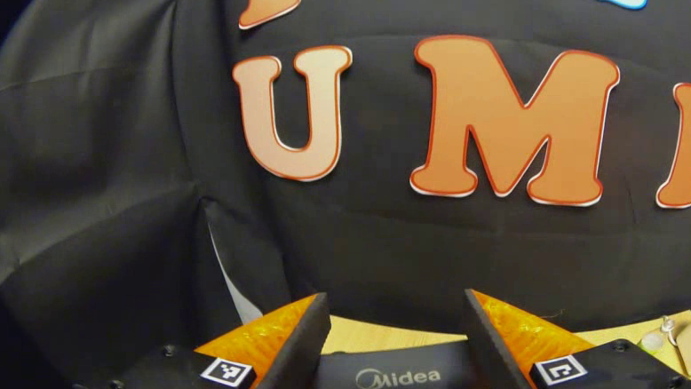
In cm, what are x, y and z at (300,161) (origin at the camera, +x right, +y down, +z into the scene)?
(-10.5, -8.6, 64.5)

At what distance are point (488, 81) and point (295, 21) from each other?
17.20 inches

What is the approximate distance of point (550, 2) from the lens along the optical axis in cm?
28.5

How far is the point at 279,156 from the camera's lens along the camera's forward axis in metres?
0.675

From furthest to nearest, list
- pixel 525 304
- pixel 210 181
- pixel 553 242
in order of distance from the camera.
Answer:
pixel 210 181, pixel 525 304, pixel 553 242

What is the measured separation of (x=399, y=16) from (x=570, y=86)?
34.3cm

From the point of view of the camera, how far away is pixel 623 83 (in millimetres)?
275

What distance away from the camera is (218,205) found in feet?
2.871

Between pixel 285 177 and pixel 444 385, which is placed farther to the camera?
pixel 285 177

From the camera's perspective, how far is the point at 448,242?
54.5 centimetres

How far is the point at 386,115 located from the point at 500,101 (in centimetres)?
21.0

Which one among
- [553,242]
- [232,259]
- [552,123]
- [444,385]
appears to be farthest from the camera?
[232,259]

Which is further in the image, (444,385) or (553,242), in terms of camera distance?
(553,242)

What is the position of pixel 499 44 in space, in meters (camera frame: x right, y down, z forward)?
(0.251, -0.288, 0.363)

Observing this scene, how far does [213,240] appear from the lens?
905 millimetres

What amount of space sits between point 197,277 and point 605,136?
1153mm

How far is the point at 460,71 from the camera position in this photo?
40.9cm

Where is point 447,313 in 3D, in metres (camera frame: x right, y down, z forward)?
(0.239, 0.344, 0.616)

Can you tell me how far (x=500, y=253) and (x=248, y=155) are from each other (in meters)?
0.715

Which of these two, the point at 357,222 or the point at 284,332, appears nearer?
the point at 284,332

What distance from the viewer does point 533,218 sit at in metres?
0.445

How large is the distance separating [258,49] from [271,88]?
124 millimetres

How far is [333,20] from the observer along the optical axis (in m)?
0.477
